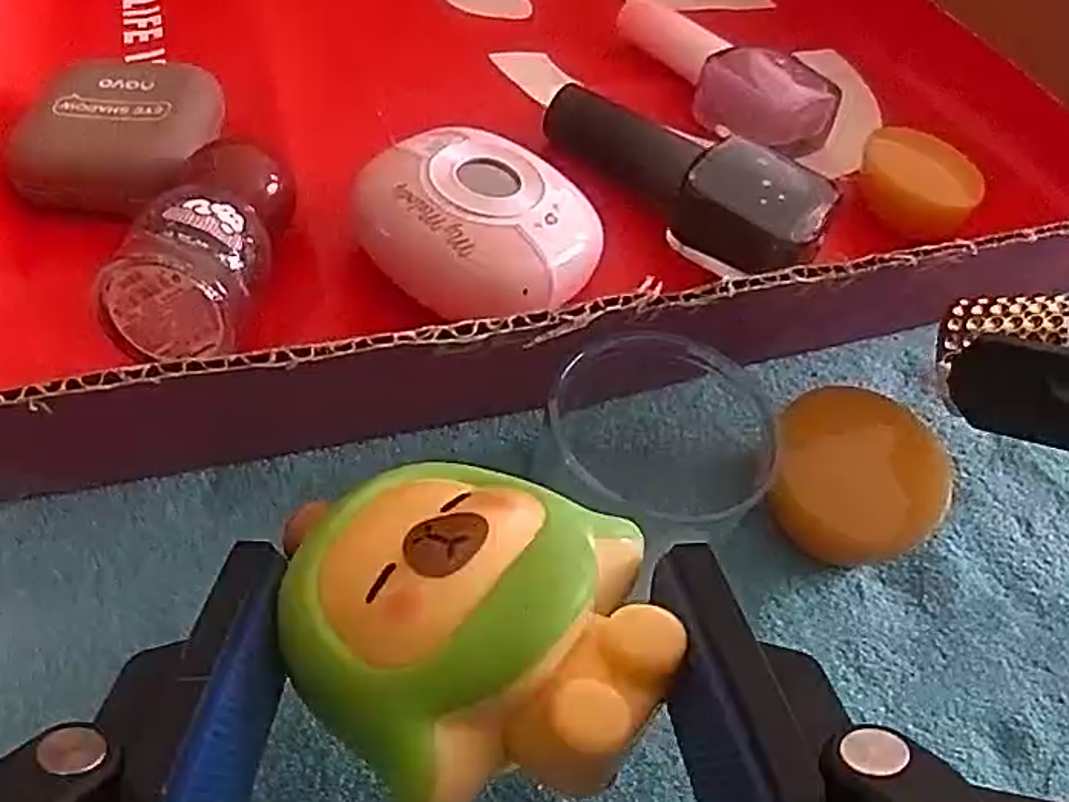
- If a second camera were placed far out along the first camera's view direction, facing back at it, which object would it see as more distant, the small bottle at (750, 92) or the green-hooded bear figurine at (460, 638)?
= the green-hooded bear figurine
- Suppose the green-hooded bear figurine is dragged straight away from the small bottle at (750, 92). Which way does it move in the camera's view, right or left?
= left
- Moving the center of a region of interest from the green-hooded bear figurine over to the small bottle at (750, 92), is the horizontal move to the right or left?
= right
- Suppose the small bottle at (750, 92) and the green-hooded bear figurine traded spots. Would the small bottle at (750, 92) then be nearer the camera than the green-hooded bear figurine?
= yes
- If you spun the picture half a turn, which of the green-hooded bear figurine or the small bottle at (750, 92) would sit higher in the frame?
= the green-hooded bear figurine
